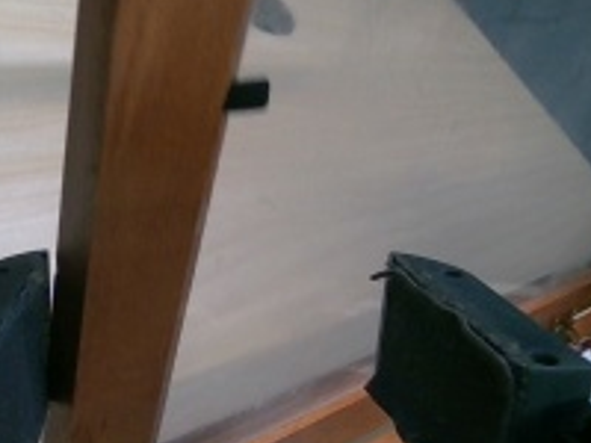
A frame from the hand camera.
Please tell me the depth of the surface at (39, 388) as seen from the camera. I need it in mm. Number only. 83
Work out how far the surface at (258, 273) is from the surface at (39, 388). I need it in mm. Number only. 40
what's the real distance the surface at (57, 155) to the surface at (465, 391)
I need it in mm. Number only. 197
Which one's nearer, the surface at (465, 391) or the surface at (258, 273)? surface at (465, 391)
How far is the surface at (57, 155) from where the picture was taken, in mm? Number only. 238
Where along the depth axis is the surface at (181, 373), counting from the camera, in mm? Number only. 102
